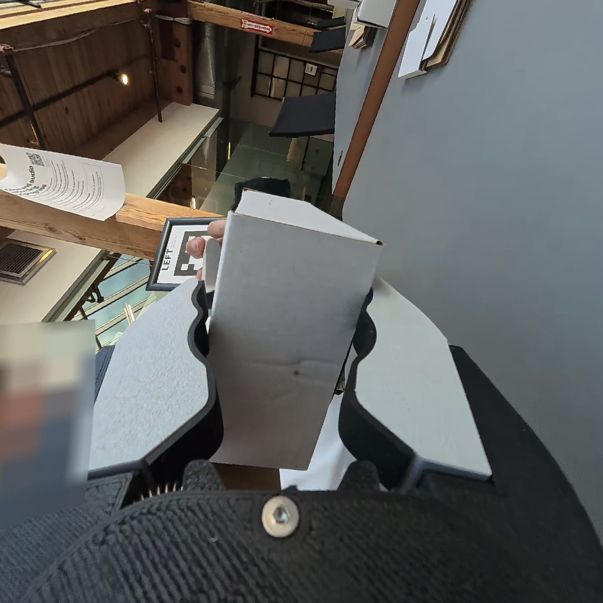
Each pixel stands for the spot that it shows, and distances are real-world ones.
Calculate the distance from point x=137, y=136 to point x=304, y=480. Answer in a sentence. The segment joining point x=137, y=136 and point x=304, y=480 has a length of 4.96 metres.
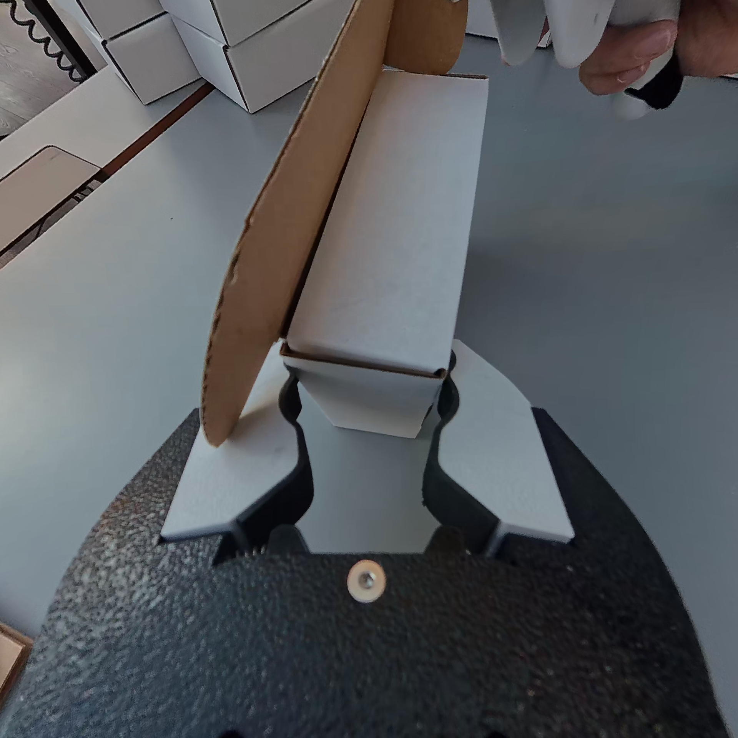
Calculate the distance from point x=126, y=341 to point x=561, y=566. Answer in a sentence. The segment joining point x=126, y=341 and point x=561, y=566 has a length of 0.29 metres.
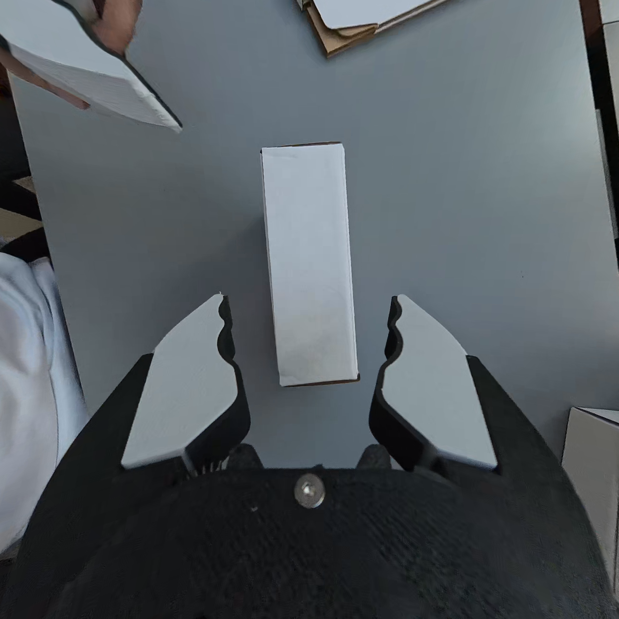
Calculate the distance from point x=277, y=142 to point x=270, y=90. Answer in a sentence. The segment joining point x=277, y=142 and point x=270, y=90 has a length of 0.05 metres.
